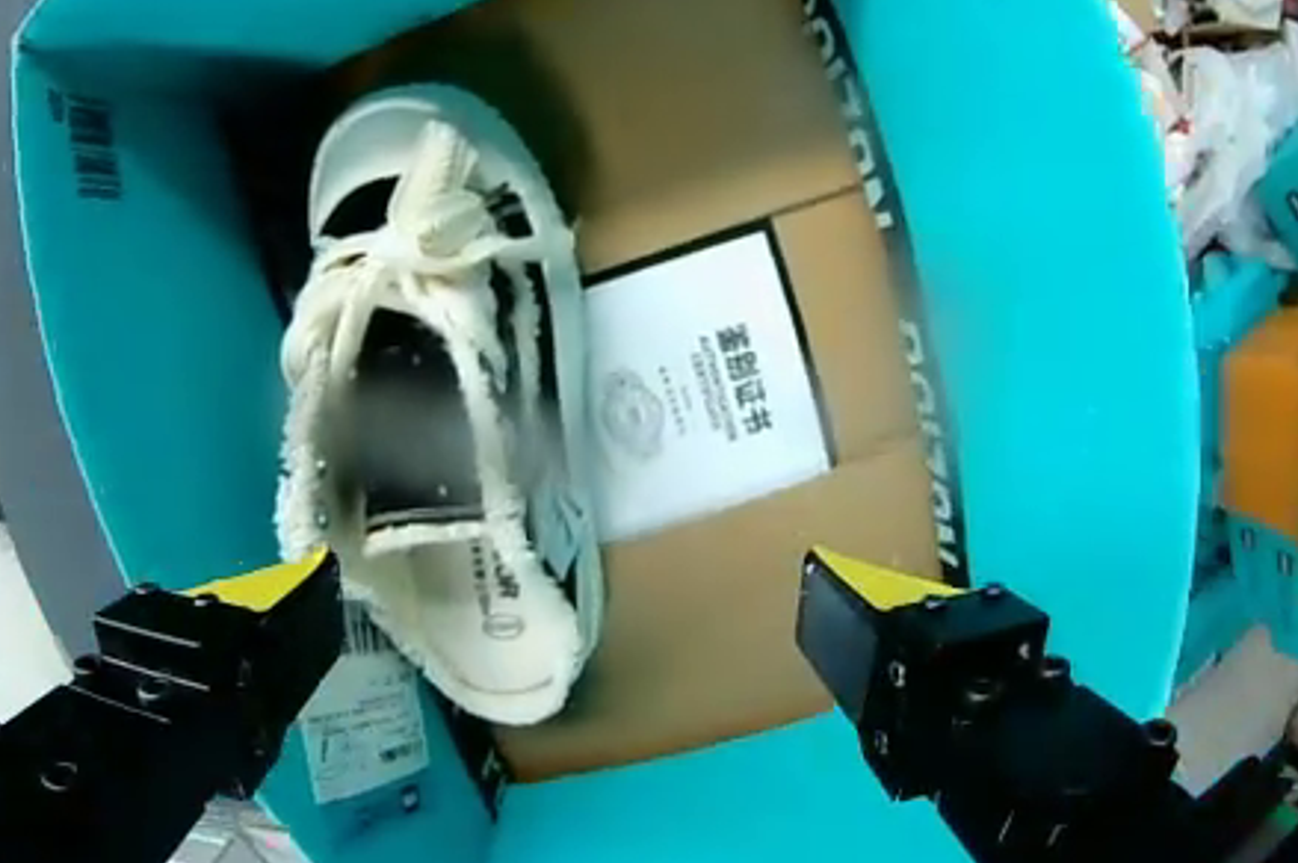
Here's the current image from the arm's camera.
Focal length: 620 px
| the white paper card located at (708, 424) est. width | 3.7 in |
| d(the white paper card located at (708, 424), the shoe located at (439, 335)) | 4.8 in |
